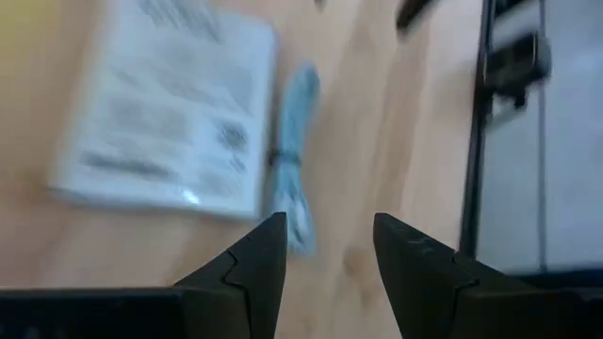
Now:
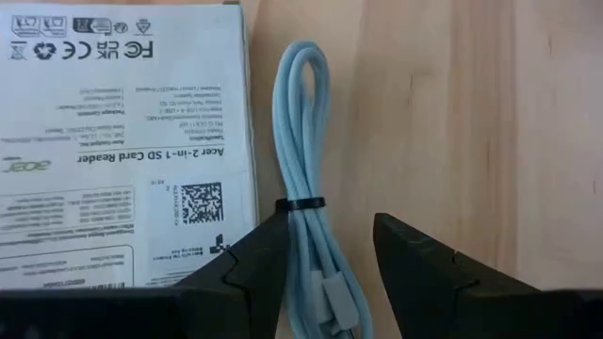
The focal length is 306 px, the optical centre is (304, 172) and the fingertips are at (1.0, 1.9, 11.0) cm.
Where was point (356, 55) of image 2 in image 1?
[332, 86]
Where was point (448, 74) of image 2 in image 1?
[380, 116]
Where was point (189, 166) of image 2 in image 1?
[230, 115]
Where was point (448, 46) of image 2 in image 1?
[383, 100]
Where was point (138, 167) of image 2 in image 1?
[201, 107]
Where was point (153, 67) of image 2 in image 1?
[219, 48]
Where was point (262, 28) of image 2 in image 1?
[281, 46]
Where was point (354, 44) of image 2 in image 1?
[332, 78]
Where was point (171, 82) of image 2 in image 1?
[227, 60]
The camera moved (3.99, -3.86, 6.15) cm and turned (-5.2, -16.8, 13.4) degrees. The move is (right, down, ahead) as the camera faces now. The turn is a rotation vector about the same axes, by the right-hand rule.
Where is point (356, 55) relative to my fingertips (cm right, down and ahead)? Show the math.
In image 1: (332, 86)
Lens distortion: small
Corrected for the turn = (332, 86) rotated by (5.2, 16.8, -13.4) degrees = (402, 33)
Disparity in x = 402 - 356 = 46 px
Pixels from centre = 402 - 304 = 98 px
Depth = (focal length * move right - pixels from centre * move ahead) / disparity = (306 * 3.99 - 98 * 6.15) / 46 = (1220.94 - 602.7) / 46 = 618.24 / 46 = 13.4 cm
Right of the camera = (x - centre x) * depth / focal length = (356 - 304) * 13.4 / 306 = 2.3 cm
Down from the camera = (y - centre y) * depth / focal length = (55 - 172) * 13.4 / 306 = -5.1 cm
Offset = (right, down, depth) - fingertips = (2.3, -5.1, 13.4) - (1.0, 1.9, 11.0) = (1.3, -7.0, 2.4) cm
Would the fingertips close on that exact spot? no
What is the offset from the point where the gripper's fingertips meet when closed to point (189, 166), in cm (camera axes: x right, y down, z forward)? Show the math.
In image 1: (230, 115)
Lens distortion: small
Corrected for the turn = (230, 115) rotated by (5.2, 16.8, -13.4) degrees = (306, 96)
Disparity in x = 306 - 189 = 117 px
Pixels from centre = 306 - 304 = 2 px
Depth = (focal length * move right - pixels from centre * move ahead) / disparity = (306 * 3.99 - 2 * 6.15) / 117 = (1220.94 - 12.3) / 117 = 1208.64 / 117 = 10.3 cm
Right of the camera = (x - centre x) * depth / focal length = (189 - 304) * 10.3 / 306 = -3.9 cm
Down from the camera = (y - centre y) * depth / focal length = (166 - 172) * 10.3 / 306 = -0.2 cm
Offset = (right, down, depth) - fingertips = (-3.9, -0.2, 10.3) - (1.0, 1.9, 11.0) = (-4.9, -2.1, -0.7) cm
Would the fingertips close on that exact spot? no
